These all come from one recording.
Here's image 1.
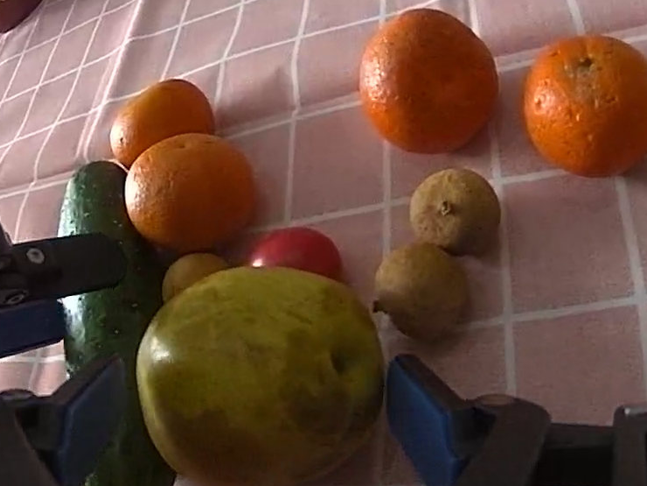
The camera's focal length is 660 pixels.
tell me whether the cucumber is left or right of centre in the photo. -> left
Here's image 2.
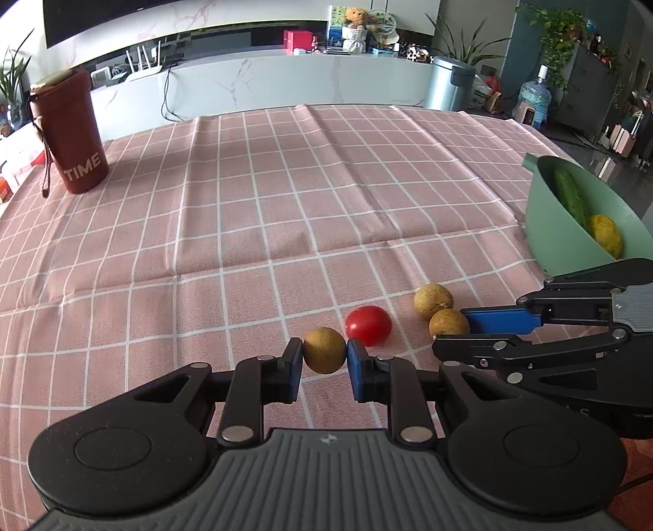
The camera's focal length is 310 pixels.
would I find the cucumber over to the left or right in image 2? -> right
